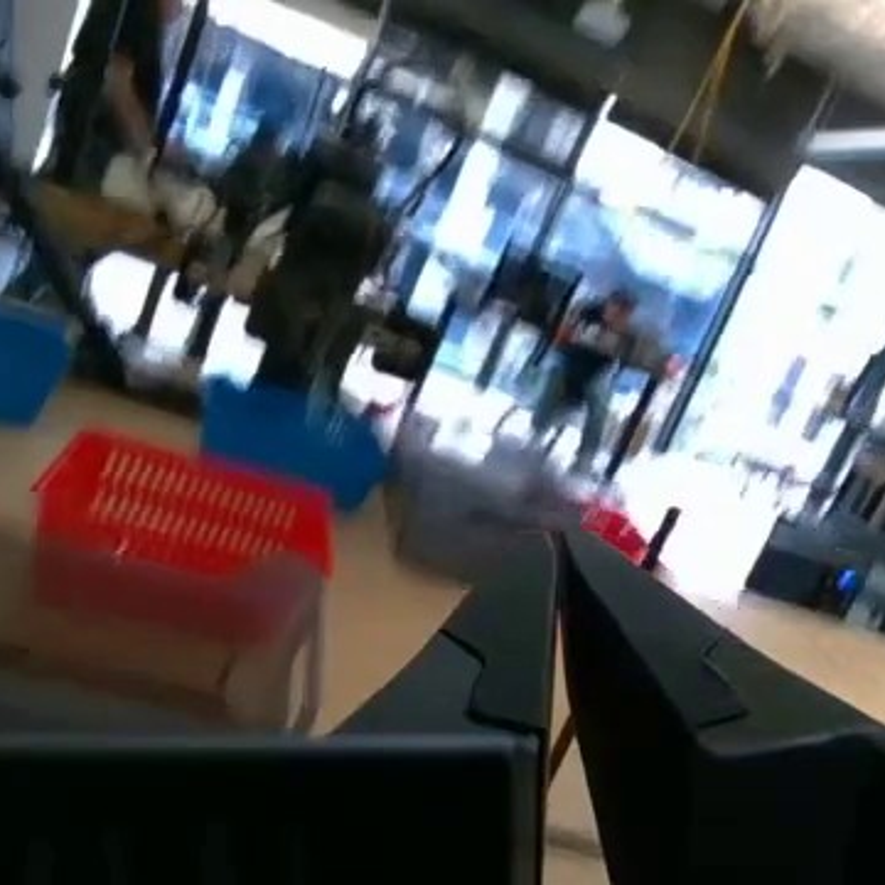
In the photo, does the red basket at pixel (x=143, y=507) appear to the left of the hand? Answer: Yep.
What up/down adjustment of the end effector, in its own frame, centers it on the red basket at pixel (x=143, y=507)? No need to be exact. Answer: Down 0.15 meters.
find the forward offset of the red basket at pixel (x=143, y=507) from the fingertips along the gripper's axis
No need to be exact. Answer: 0.34 meters.
